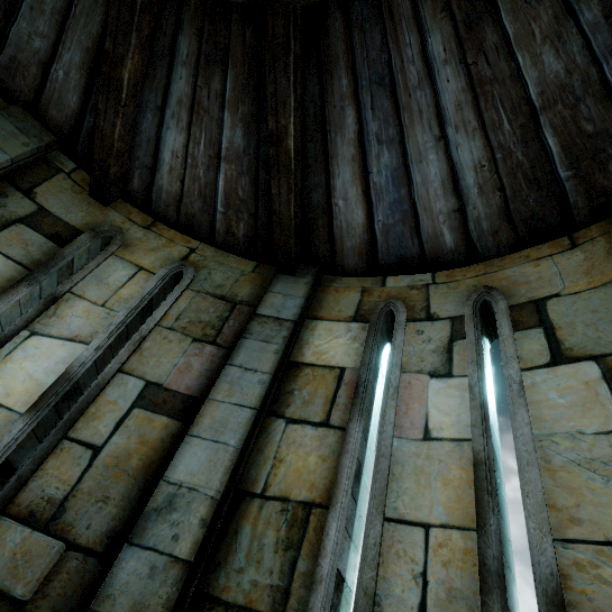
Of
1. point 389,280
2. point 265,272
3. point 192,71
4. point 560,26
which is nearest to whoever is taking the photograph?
point 560,26

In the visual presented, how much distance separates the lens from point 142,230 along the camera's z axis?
4519mm

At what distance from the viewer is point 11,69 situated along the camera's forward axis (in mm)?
3928

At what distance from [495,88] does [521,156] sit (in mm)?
612

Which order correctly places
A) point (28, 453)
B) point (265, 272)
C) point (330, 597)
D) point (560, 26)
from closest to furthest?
point (330, 597) < point (560, 26) < point (28, 453) < point (265, 272)

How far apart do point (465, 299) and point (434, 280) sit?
0.51 meters

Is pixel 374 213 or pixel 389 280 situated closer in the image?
pixel 374 213

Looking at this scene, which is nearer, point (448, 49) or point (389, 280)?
point (448, 49)

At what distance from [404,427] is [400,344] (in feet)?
2.83

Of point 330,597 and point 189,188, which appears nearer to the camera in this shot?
point 330,597

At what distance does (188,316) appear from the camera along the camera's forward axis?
3.87m

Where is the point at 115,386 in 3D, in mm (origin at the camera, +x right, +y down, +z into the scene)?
(-1687, 722, 3142)

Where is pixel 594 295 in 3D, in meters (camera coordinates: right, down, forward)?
(2.24, -0.07, 2.80)

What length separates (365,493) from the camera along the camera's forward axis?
113 inches

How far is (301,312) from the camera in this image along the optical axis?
3.90m

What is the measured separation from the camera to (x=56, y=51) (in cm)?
368

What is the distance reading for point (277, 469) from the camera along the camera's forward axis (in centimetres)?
268

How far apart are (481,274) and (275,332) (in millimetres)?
2204

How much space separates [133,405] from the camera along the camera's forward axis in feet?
10.0

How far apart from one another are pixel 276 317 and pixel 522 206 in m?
2.59

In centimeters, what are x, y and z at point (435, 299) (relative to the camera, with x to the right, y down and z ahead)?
(134, -6, 375)

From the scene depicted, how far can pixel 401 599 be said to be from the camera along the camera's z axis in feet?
6.26

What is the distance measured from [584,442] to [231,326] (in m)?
3.07
